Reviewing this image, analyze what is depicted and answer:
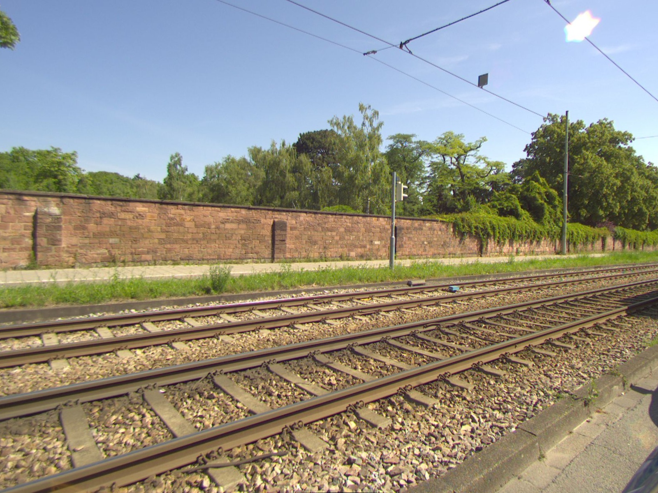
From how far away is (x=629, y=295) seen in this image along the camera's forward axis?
1128cm

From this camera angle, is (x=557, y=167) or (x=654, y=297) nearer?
(x=654, y=297)

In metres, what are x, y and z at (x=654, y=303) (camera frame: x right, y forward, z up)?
(7.68, 9.36, -1.30)

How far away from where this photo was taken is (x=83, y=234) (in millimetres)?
12182

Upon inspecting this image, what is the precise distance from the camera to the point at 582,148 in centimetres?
4628

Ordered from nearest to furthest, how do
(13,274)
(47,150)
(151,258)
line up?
1. (13,274)
2. (151,258)
3. (47,150)

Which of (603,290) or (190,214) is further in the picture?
(190,214)

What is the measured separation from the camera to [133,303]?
748 centimetres

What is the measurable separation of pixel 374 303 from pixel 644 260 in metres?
28.1

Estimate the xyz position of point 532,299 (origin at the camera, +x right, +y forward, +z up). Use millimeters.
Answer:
(5045, 9930, -1267)

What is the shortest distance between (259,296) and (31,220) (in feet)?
23.7

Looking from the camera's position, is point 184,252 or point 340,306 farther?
point 184,252

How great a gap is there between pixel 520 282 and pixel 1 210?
51.7ft

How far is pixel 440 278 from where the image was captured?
13.0m

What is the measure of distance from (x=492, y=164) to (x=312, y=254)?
34817mm

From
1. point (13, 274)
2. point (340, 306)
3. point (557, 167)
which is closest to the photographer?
point (340, 306)

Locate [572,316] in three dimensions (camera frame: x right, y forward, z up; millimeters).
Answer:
(4858, 7967, -1347)

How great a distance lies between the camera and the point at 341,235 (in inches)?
712

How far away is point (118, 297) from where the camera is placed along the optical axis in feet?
25.0

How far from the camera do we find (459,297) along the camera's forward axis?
9731mm

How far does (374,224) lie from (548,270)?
8.00 meters

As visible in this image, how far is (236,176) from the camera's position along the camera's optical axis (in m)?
62.6

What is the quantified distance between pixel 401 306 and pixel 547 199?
29.2m
